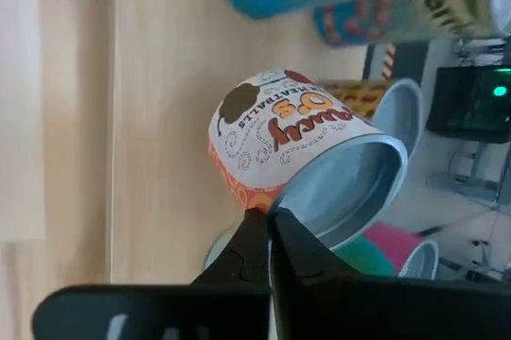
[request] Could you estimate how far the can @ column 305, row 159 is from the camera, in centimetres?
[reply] Roughly 9.8cm
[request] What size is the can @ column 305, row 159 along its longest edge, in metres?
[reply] Roughly 0.085m
